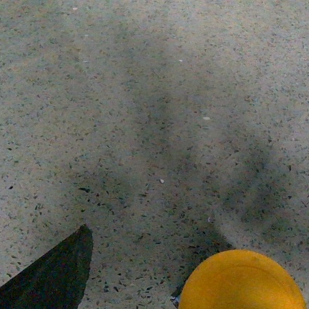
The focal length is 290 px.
In this image, is the yellow button at (243, 303) less than 60 millimeters from the tips of the fingers?
A. Yes B. No
Answer: A
